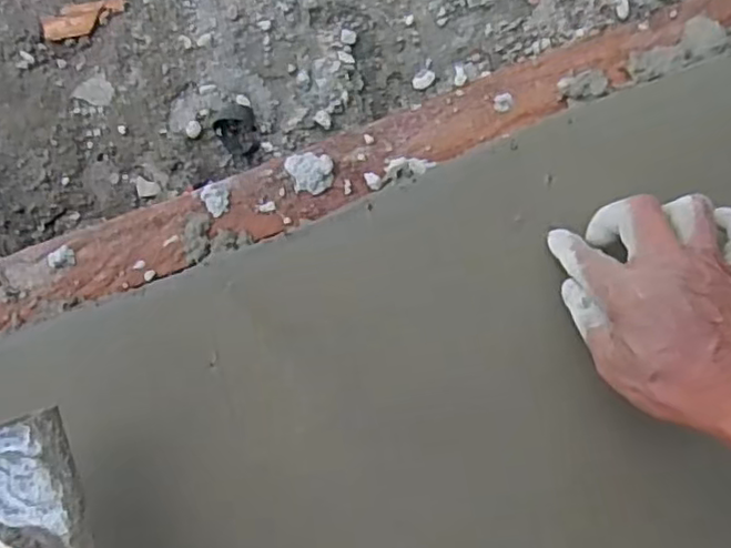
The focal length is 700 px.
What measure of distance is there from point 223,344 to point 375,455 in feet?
0.401

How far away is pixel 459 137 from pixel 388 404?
203 mm

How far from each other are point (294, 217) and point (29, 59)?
39.7cm

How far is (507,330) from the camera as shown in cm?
46.8

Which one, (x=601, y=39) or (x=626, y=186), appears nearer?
(x=626, y=186)

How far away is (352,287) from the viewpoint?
46.1cm

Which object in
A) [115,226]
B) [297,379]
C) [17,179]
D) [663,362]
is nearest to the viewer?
[663,362]

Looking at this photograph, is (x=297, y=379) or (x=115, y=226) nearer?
(x=297, y=379)

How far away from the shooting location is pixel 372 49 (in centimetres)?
76.5

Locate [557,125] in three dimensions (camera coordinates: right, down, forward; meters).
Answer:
(0.122, -0.096, 0.474)

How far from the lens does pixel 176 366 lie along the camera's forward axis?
1.468 feet

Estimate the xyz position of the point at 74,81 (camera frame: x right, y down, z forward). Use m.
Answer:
(-0.309, -0.205, 0.710)

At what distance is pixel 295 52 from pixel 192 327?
40.5cm

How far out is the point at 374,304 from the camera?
0.464 m

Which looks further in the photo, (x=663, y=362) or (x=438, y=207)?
(x=438, y=207)

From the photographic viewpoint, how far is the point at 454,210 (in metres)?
0.465

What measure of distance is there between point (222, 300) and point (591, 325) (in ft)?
0.732

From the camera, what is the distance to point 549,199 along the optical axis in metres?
0.472

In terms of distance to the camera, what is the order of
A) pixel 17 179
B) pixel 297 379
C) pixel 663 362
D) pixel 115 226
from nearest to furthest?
pixel 663 362
pixel 297 379
pixel 115 226
pixel 17 179

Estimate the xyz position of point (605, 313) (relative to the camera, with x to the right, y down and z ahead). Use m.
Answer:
(0.132, 0.022, 0.415)

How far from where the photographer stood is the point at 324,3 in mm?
747

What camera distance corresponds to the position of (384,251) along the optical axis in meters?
0.463

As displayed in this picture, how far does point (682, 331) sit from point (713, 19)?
0.899 ft
